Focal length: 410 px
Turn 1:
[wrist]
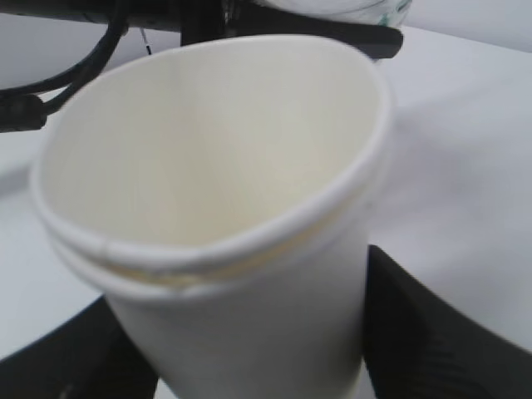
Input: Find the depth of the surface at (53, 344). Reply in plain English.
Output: Roughly 2.8 inches from the viewpoint.
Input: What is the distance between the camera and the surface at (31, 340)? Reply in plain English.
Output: It's 8.7 inches away.
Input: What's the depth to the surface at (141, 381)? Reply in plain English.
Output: Somewhere near 3.4 inches.
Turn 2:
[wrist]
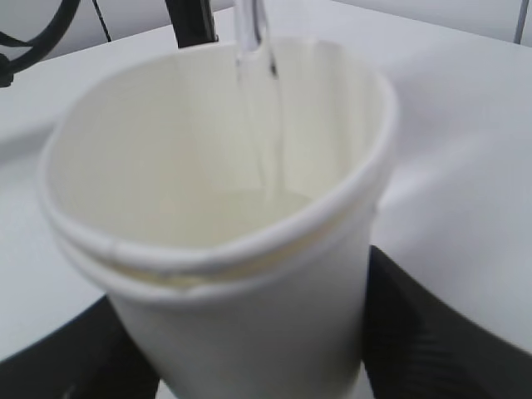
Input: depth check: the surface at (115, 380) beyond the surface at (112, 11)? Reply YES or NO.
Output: NO
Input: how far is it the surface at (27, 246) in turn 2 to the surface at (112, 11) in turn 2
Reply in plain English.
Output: Close to 19.4 inches.
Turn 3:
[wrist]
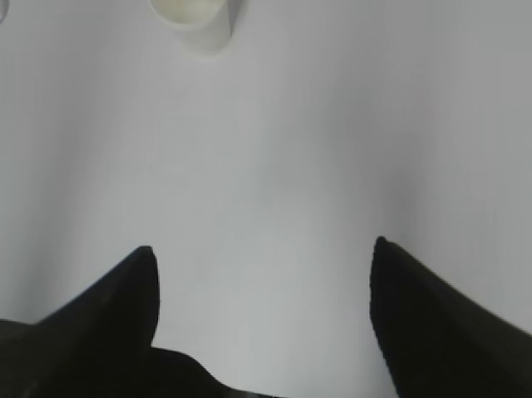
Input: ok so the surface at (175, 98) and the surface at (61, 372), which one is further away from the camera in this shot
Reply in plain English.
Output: The more distant is the surface at (175, 98).
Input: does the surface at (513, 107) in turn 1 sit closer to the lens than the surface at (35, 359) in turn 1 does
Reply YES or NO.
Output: NO
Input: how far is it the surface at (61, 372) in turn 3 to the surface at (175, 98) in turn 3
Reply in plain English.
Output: About 15.7 inches apart.
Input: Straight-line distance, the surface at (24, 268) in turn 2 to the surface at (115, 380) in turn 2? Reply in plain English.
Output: About 8.2 inches apart.
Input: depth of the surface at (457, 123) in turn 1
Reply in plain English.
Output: Its depth is about 12.7 inches.
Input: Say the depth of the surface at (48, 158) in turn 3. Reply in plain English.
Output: Depth: 17.3 inches.
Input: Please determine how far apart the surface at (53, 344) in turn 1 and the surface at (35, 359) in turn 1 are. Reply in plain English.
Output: roughly 0.2 inches
